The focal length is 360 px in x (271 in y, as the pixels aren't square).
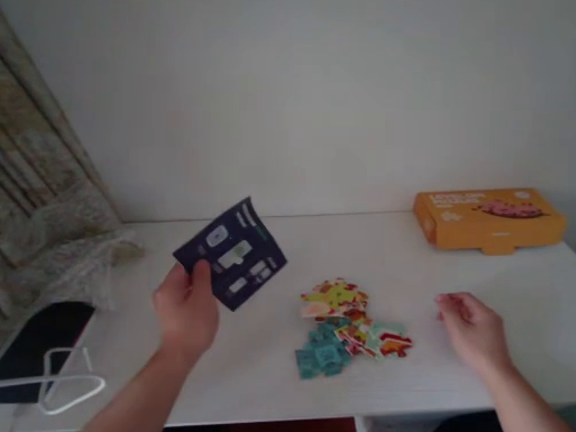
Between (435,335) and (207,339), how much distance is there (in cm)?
30.9

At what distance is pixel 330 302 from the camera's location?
0.484 m

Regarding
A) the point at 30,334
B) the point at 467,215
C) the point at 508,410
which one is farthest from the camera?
the point at 467,215

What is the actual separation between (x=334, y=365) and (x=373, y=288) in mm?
162

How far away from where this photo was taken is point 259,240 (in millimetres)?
465

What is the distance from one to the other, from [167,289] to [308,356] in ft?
0.708

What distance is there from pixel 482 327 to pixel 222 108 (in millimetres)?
594

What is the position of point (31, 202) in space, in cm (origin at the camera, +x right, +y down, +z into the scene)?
(-38.8, -2.4, 56.3)

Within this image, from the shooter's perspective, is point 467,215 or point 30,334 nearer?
point 30,334

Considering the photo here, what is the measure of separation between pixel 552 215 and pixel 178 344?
659mm

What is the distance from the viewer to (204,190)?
656 millimetres

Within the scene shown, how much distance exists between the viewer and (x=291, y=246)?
1.983 ft

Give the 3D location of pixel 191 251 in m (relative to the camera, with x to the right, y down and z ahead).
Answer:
(-0.102, 0.052, 0.385)

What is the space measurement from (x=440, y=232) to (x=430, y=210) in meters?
0.065

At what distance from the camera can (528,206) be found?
2.060 feet

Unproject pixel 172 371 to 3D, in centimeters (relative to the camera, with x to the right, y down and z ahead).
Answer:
(-10.8, 19.7, 33.1)

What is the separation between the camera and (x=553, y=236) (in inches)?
23.86

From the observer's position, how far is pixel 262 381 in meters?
0.437

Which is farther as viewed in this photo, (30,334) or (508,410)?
(30,334)

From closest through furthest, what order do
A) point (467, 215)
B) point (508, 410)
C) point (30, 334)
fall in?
point (508, 410) → point (30, 334) → point (467, 215)

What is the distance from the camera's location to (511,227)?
60.1 cm

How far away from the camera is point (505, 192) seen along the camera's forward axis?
0.666m
